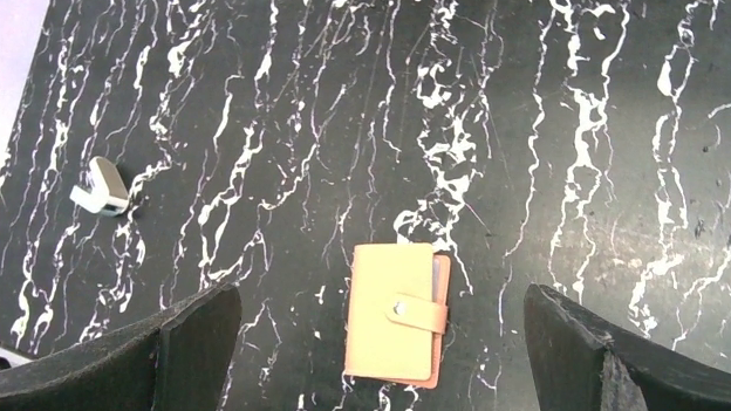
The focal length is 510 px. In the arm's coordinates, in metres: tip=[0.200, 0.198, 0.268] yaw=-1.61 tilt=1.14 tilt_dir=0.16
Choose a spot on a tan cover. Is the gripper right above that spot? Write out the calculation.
Tan cover: at (395, 303)
Spot straight below the gripper: (523, 328)
Offset right in the picture ≈ -0.093 m
Offset up in the picture ≈ 0.020 m
Picture right, in the arm's axes = (cos(yaw), sin(yaw)) = (cos(-1.61), sin(-1.61)) = (-0.039, -0.999)
Picture up, in the arm's axes = (-sin(yaw), cos(yaw)) = (0.999, -0.039)
Move = offset right × picture right + offset up × picture up = -0.093 × (-0.039, -0.999) + 0.020 × (0.999, -0.039) = (0.024, 0.092) m
New position = tip + move = (0.200, 0.198) + (0.024, 0.092) = (0.224, 0.290) m
Length of the move = √(0.024² + 0.092²) = 0.095 m
Lined up (within 0.02 m)? 0.095 ≥ 0.02, so no
